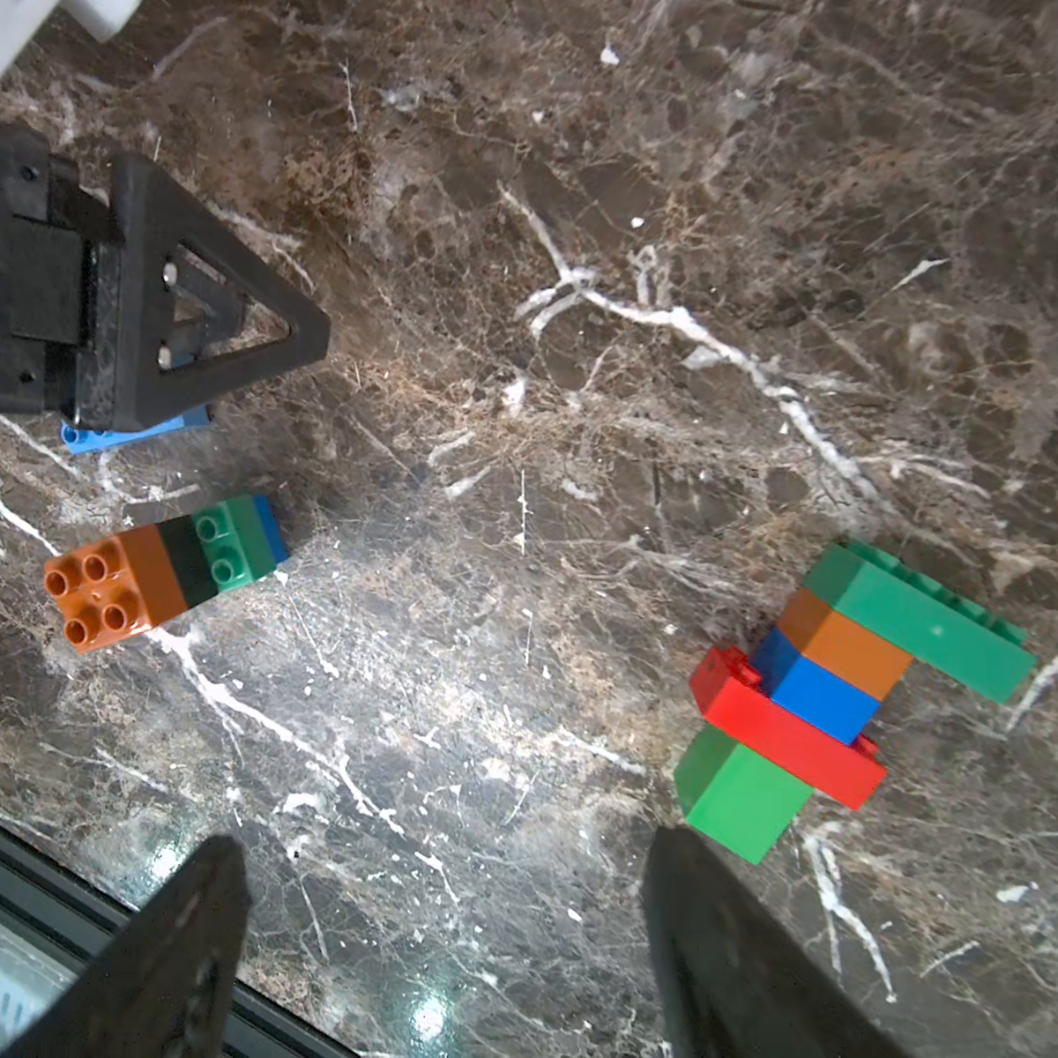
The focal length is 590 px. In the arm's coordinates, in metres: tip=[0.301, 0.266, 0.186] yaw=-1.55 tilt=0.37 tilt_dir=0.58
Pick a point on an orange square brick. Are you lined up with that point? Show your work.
Orange square brick: at (824, 633)
Where the gripper would land: (534, 585)
Offset right in the picture ≈ 0.106 m
Offset up in the picture ≈ -0.003 m
Picture right, in the arm's axes = (cos(yaw), sin(yaw)) = (cos(-1.55), sin(-1.55)) = (0.021, -1.000)
Picture up, in the arm's axes = (-sin(yaw), cos(yaw)) = (1.000, 0.021)
Move = offset right × picture right + offset up × picture up = 0.106 × (0.021, -1.000) + (-0.003) × (1.000, 0.021) = (-0.001, -0.106) m
New position = tip + move = (0.301, 0.266) + (-0.001, -0.106) = (0.300, 0.160) m
Distance to move = √((-0.001)² + (-0.106)²) = 0.106 m
Lined up (within 0.02 m)? 0.106 ≥ 0.02, so no
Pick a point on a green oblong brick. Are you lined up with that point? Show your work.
Green oblong brick: at (972, 644)
Where the gripper would land: (534, 585)
Offset right in the picture ≈ 0.152 m
Offset up in the picture ≈ -0.004 m
Picture right, in the arm's axes = (cos(yaw), sin(yaw)) = (cos(-1.55), sin(-1.55)) = (0.021, -1.000)
Picture up, in the arm's axes = (-sin(yaw), cos(yaw)) = (1.000, 0.021)
Move = offset right × picture right + offset up × picture up = 0.152 × (0.021, -1.000) + (-0.004) × (1.000, 0.021) = (-0.001, -0.152) m
New position = tip + move = (0.301, 0.266) + (-0.001, -0.152) = (0.300, 0.114) m
Distance to move = √((-0.001)² + (-0.152)²) = 0.152 m
Lined up (within 0.02 m)? 0.152 ≥ 0.02, so no
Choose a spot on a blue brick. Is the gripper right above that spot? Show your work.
Blue brick: at (800, 685)
Where the gripper would land: (534, 585)
Offset right in the picture ≈ 0.100 m
Offset up in the picture ≈ -0.022 m
Picture right, in the arm's axes = (cos(yaw), sin(yaw)) = (cos(-1.55), sin(-1.55)) = (0.021, -1.000)
Picture up, in the arm's axes = (-sin(yaw), cos(yaw)) = (1.000, 0.021)
Move = offset right × picture right + offset up × picture up = 0.100 × (0.021, -1.000) + (-0.022) × (1.000, 0.021) = (-0.020, -0.100) m
New position = tip + move = (0.301, 0.266) + (-0.020, -0.100) = (0.281, 0.166) m
Distance to move = √((-0.020)² + (-0.100)²) = 0.102 m
Lined up (within 0.02 m)? 0.102 ≥ 0.02, so no
